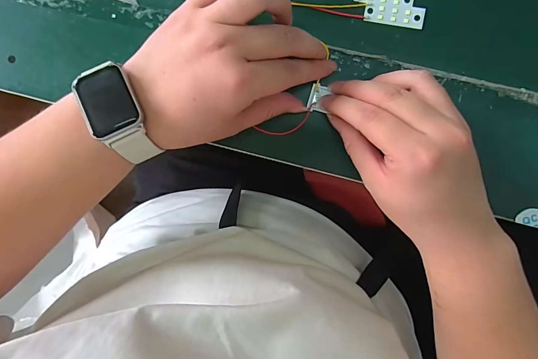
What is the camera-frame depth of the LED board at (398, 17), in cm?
25.1
